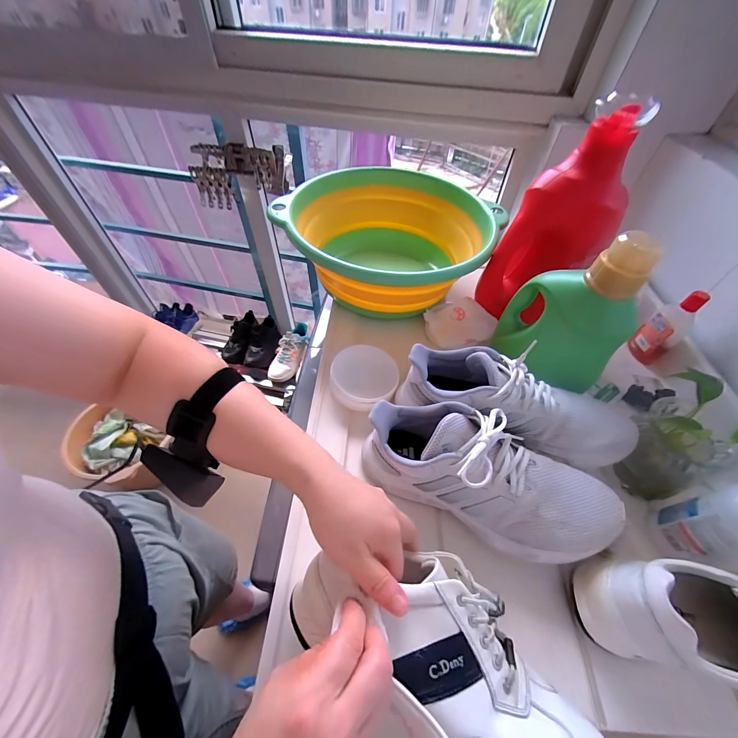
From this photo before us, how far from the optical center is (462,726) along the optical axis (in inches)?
8.40

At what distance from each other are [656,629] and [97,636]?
45.3cm

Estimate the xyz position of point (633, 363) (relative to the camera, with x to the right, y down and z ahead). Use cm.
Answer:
(47.2, -0.9, 55.9)

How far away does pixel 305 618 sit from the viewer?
264 millimetres

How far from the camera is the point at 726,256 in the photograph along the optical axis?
0.584 m

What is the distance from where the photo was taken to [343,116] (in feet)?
2.535

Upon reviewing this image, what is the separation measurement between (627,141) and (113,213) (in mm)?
2652

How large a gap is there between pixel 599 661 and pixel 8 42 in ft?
6.248

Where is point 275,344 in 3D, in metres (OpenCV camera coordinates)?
(-0.414, -0.109, 1.395)

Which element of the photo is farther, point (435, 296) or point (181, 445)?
point (435, 296)

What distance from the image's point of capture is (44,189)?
4.031ft

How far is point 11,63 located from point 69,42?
22.3 cm

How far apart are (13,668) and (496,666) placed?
0.329m

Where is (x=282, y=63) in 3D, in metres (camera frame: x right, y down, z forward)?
(-0.196, -0.695, 0.713)

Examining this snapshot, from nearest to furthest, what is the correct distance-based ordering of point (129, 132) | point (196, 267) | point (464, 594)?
point (464, 594) → point (129, 132) → point (196, 267)

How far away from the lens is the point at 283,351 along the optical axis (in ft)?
4.573

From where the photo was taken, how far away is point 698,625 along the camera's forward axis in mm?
308

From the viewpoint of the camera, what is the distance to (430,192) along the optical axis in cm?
67.0

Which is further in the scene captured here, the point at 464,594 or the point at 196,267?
the point at 196,267

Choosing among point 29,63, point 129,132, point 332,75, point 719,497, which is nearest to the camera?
point 719,497

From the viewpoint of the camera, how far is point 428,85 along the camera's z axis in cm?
69.6

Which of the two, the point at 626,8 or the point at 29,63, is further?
the point at 29,63

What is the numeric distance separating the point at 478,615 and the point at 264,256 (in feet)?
4.302
